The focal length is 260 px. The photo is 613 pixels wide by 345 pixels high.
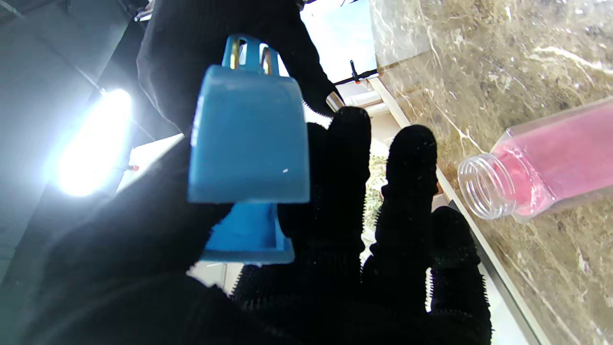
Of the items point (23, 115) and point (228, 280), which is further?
point (23, 115)

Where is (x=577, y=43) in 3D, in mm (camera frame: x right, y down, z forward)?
(225, -112, 215)

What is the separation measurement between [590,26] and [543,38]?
47 millimetres

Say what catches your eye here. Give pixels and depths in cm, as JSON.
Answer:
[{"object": "seasoning bottle", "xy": [540, 163], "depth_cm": 16.6}]

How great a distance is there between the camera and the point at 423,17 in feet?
1.529

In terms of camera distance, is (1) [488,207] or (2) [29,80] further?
(2) [29,80]

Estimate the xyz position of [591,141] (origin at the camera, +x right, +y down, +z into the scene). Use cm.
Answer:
(18.0, -2.3, 16.4)

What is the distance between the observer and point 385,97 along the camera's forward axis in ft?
2.912

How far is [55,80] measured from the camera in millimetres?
2456

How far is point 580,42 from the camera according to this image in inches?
8.34

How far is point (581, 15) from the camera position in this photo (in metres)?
0.206

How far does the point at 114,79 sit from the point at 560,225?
3.775m

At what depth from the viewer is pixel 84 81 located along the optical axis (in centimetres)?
265.9

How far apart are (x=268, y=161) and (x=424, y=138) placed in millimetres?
57

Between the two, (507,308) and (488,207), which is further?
(507,308)

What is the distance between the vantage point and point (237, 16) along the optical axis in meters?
0.143

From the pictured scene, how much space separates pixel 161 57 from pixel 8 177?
3094 mm

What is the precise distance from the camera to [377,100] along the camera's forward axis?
0.994 m
